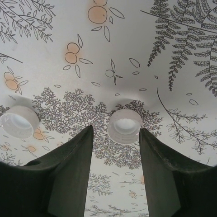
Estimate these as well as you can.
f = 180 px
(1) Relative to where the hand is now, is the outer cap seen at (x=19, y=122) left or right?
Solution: left
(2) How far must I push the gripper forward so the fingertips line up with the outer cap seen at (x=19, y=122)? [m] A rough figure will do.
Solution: 0.02
